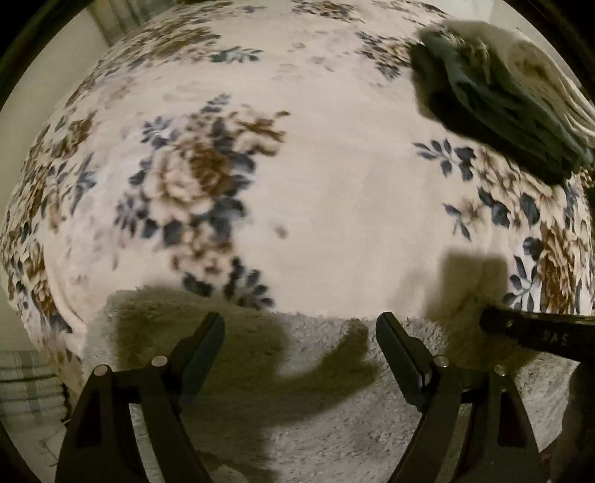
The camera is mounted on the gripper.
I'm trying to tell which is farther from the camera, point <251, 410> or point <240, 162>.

Point <240, 162>

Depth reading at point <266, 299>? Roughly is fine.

Roughly 7 in

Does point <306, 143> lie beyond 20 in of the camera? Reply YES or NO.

NO

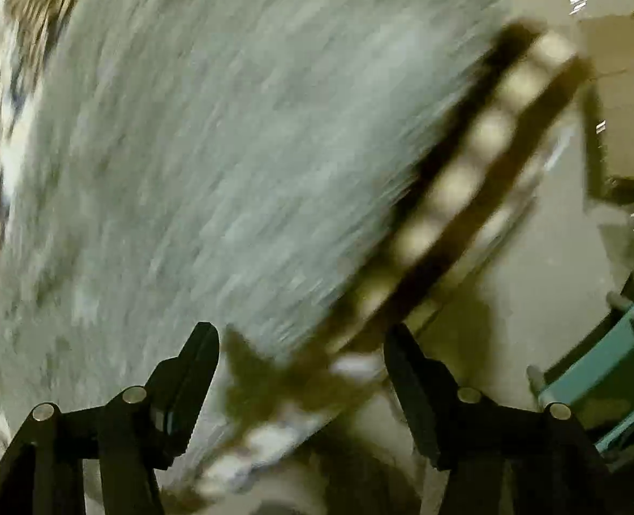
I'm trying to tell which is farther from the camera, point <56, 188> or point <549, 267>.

Point <56, 188>

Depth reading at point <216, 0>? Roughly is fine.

Roughly 5 in

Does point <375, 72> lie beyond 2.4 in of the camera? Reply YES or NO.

YES

